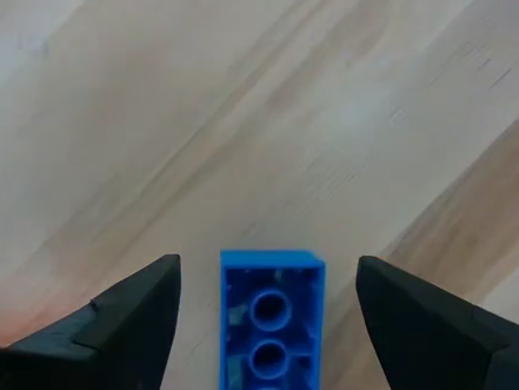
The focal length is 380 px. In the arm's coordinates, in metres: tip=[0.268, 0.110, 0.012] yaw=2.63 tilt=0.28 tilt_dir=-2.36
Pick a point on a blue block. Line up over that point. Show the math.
Blue block: pixel (271, 279)
Spot straight below the gripper: (272, 269)
Offset right in the picture ≈ 0.000 m
Offset up in the picture ≈ -0.004 m
Picture right, in the arm's axes = (cos(yaw), sin(yaw)) = (cos(2.63), sin(2.63)) = (-0.872, 0.490)
Picture up, in the arm's axes = (-sin(yaw), cos(yaw)) = (-0.490, -0.872)
Move = offset right × picture right + offset up × picture up = 0.000 × (-0.872, 0.490) + (-0.004) × (-0.490, -0.872) = (0.002, 0.003) m
Goal = tip + move = (0.268, 0.110) + (0.002, 0.003) = (0.270, 0.113) m
Distance to move = √(0.002² + 0.003²) = 0.004 m
Lined up to begin with (within 0.02 m)? 0.004 < 0.02, so yes
